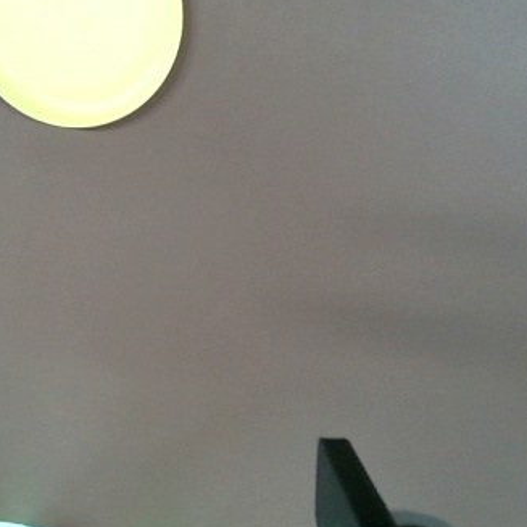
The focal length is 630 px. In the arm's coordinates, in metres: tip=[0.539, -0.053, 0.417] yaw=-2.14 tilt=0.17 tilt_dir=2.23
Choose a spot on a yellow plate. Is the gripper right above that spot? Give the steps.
Yellow plate: at (71, 8)
Going straight down, the gripper lands at: (191, 164)
Error right in the picture ≈ -0.101 m
Error up in the picture ≈ 0.135 m
Picture right, in the arm's axes = (cos(yaw), sin(yaw)) = (cos(-2.14), sin(-2.14)) = (-0.539, -0.842)
Picture up, in the arm's axes = (-sin(yaw), cos(yaw)) = (0.842, -0.539)
Move = error right · picture right + error up · picture up = -0.101 · (-0.539, -0.842) + 0.135 · (0.842, -0.539) = (0.168, 0.012) m
Target = tip + move = (0.539, -0.053) + (0.168, 0.012) = (0.707, -0.041) m
Distance to move = √(0.168² + 0.012²) = 0.168 m
Lined up (within 0.02 m)? 0.168 ≥ 0.02, so no
